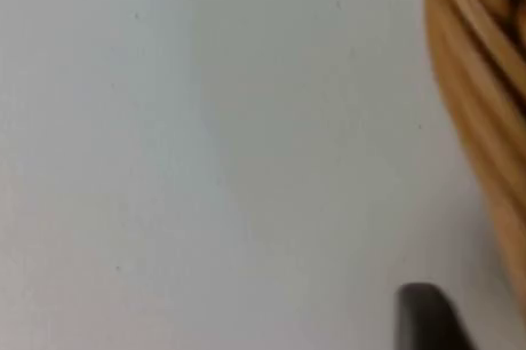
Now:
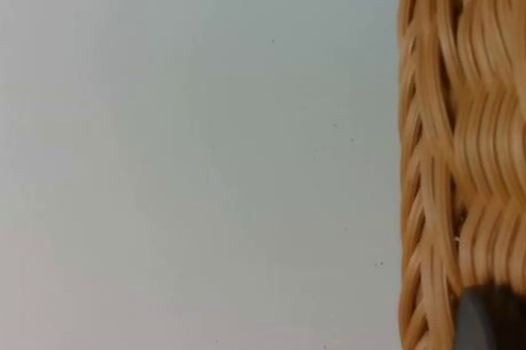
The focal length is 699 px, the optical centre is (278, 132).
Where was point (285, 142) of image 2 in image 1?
out of view
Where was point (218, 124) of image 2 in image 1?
out of view
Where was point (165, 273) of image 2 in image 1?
[81, 267]
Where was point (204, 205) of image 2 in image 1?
[133, 129]
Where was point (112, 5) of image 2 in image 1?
out of view
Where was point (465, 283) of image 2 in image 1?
moved
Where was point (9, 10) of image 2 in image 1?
out of view
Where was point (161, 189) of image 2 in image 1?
[47, 113]
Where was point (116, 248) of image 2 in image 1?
out of view
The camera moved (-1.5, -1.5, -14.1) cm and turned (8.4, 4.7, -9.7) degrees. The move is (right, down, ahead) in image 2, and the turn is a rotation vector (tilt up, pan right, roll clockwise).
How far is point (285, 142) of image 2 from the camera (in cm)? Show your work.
Match in image 1: out of view, so can't triangulate
Estimated depth ≈ 30.3 cm
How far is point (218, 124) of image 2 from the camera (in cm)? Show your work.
Match in image 1: out of view, so can't triangulate
Estimated depth ≈ 29.9 cm
